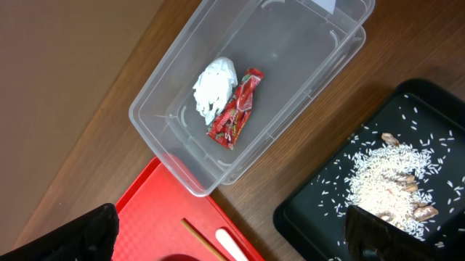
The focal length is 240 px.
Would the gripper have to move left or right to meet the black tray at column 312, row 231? right
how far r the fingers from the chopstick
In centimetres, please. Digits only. 37.3
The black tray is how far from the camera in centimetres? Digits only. 35.3
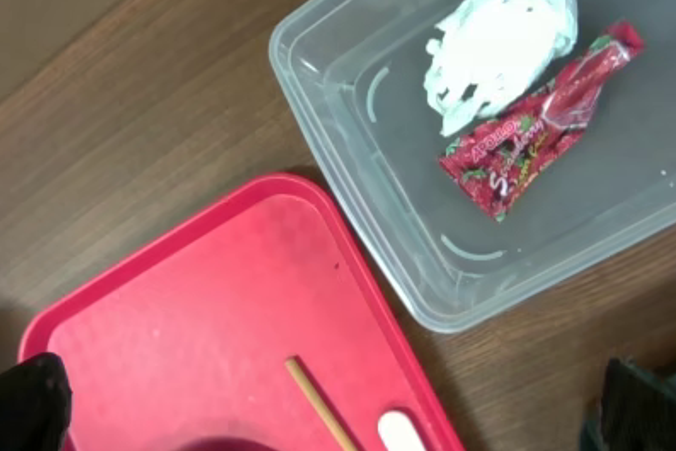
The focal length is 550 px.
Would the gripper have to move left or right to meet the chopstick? left
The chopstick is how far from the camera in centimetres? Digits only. 38.2
